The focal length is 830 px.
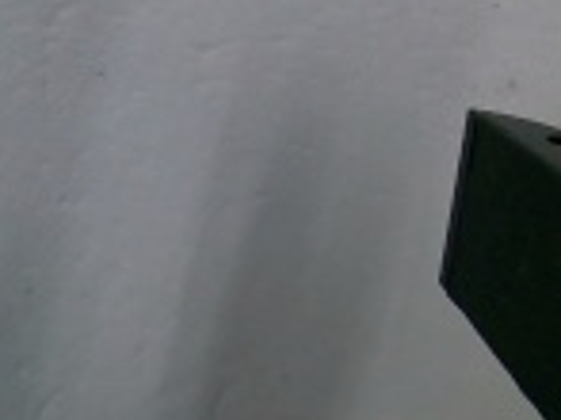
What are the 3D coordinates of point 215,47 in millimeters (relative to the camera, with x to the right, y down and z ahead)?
(-12, -28, 145)

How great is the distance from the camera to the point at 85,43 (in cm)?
14.1

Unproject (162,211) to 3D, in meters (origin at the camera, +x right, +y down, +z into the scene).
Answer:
(-0.022, 0.000, 0.150)

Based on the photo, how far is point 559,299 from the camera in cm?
9.1

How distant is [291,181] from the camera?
152mm

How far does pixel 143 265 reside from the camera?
0.151 m

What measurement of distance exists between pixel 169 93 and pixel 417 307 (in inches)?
2.32

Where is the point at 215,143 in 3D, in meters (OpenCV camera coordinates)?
(-0.012, -0.012, 0.148)

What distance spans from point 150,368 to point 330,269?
0.038 m

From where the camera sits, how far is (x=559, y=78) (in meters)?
0.154

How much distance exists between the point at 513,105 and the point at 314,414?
6.6 cm

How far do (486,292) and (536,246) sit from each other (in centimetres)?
1.1

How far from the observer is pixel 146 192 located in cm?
14.9

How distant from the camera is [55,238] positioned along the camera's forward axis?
148 mm

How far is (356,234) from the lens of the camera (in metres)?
0.155

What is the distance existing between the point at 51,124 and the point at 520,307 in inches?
3.31

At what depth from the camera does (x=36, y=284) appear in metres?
0.149

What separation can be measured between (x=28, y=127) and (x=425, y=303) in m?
0.078
